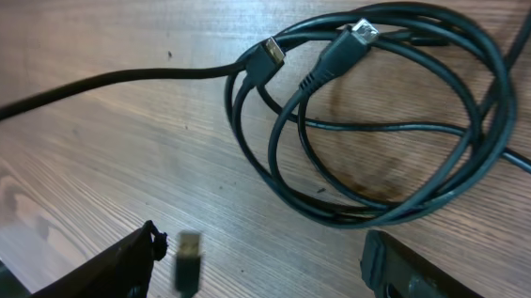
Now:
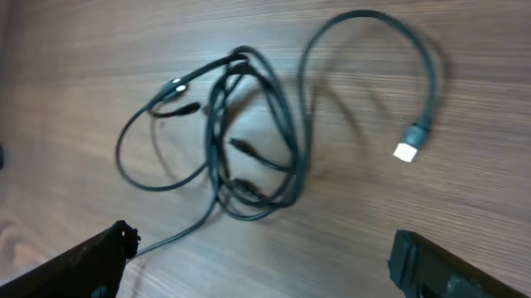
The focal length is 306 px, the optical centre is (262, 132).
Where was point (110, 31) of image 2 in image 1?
out of view
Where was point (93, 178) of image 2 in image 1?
[91, 126]
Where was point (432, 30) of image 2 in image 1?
out of view
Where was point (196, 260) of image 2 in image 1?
[225, 232]
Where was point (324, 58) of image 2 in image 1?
out of view
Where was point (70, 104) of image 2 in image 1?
[53, 34]
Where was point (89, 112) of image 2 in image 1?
[77, 44]
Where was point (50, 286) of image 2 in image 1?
on the gripper
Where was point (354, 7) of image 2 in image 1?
out of view
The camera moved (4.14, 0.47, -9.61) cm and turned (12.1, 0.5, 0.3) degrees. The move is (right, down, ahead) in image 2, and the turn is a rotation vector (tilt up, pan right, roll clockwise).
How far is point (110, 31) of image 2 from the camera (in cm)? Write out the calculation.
In image 1: out of view, so can't triangulate
Depth ≈ 50.3 cm
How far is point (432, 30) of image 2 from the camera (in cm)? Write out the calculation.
In image 1: out of view, so can't triangulate
Depth ≈ 26.1 cm
